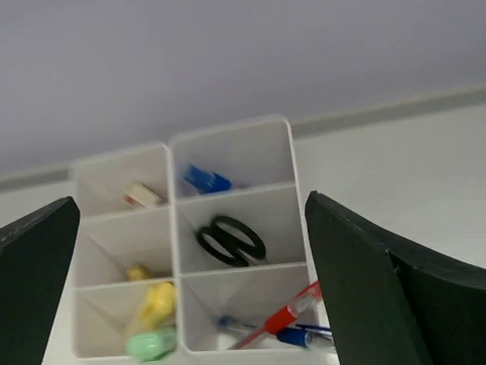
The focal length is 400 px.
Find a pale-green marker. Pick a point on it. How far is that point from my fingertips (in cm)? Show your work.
Where the fingertips would meet: at (190, 205), depth ≈ 14.9 cm
Pale-green marker: at (150, 344), depth ≈ 24.2 cm
Ahead = object depth − fingertip depth = 24.2 − 14.9 = 9.3 cm
Right of the fingertips ≈ -2.8 cm
Down from the fingertips ≈ 9.7 cm
Distance = √(ahead² + right² + down²) = √(9.3² + (-2.8)² + 9.7²) = 13.7 cm
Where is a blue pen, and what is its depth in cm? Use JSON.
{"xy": [304, 338], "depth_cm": 24.6}
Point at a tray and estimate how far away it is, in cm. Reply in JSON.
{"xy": [174, 212], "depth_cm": 30.3}
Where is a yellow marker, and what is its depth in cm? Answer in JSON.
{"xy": [154, 302], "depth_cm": 28.2}
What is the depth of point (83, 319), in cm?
32.1
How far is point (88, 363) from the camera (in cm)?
30.3
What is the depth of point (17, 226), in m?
0.111
